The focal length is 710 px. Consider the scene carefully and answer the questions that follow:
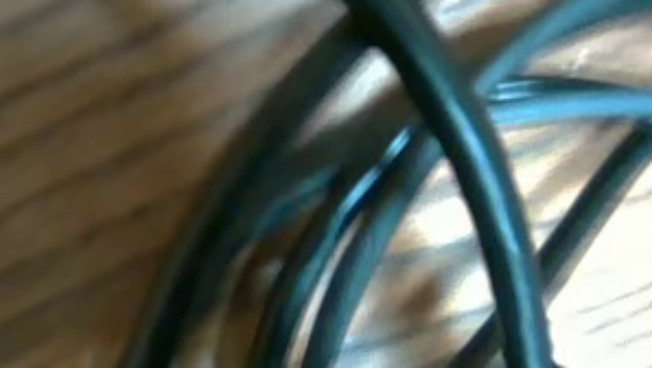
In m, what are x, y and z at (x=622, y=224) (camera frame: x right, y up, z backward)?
(0.043, -0.006, -0.109)

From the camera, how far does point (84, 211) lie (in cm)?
9.0

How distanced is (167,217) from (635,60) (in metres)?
0.067

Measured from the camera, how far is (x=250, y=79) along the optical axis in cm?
9.1

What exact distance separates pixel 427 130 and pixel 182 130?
3.1 cm

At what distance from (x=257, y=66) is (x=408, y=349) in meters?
0.046

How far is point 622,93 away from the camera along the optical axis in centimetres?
9.9

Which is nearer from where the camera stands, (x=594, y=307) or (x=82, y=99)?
(x=82, y=99)

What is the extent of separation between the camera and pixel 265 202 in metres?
0.094

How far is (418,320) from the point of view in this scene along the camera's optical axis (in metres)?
0.105

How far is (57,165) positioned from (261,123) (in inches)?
1.05

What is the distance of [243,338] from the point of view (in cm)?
9.8

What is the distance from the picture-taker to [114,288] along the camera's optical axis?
0.093 metres

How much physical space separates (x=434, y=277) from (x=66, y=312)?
0.170 feet

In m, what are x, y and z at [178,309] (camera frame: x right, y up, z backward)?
(-0.020, -0.017, -0.093)

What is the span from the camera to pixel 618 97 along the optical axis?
0.322 ft

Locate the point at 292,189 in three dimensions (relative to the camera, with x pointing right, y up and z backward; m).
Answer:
(-0.005, -0.001, -0.094)

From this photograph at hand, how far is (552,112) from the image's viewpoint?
3.81 inches
